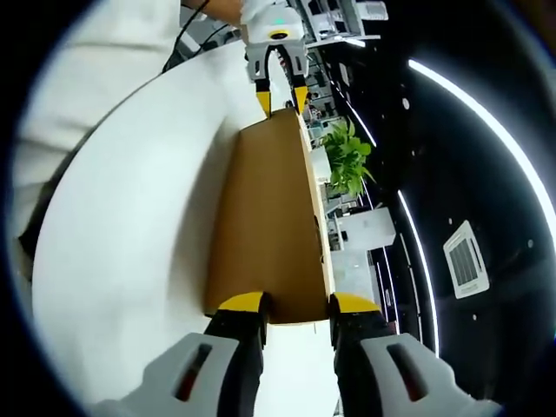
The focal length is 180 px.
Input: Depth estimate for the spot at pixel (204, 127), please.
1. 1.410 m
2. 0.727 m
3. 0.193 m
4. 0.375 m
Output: 3
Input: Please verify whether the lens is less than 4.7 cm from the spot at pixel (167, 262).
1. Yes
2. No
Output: 2
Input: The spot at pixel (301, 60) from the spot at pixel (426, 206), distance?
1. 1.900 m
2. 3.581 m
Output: 2
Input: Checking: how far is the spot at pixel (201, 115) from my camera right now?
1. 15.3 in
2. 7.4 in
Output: 2
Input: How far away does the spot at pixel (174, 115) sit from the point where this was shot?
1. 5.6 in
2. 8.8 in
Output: 1
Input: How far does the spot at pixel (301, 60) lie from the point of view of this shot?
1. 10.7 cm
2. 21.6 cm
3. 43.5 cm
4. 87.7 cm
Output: 2
